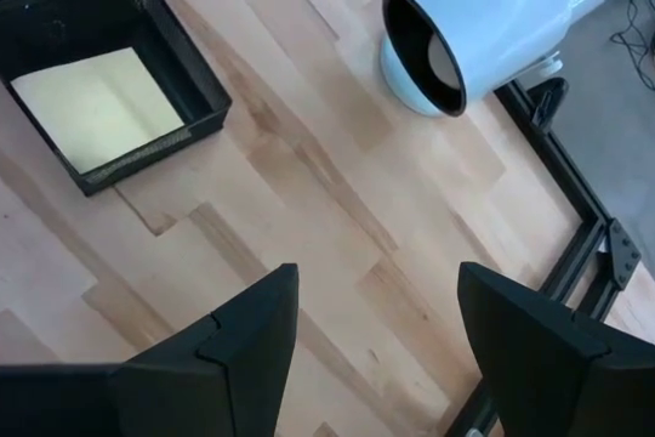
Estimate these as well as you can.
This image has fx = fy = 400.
What's the sideways correction so the jaws line up with the white cylinder at (x=473, y=49)? Answer: Compared with the fingertips, the white cylinder at (x=473, y=49) sits off to the side by 0.072 m right.
How far must I push the gripper forward so the fingertips line up with the white cylinder at (x=473, y=49)? Answer: Along the tool axis, the white cylinder at (x=473, y=49) sits beyond the tool tip by 0.188 m.
up or down in the cam view to aim at the white cylinder at (x=473, y=49) Answer: Judging by the wrist camera, the tool tip reaches alignment with the white cylinder at (x=473, y=49) by moving up.
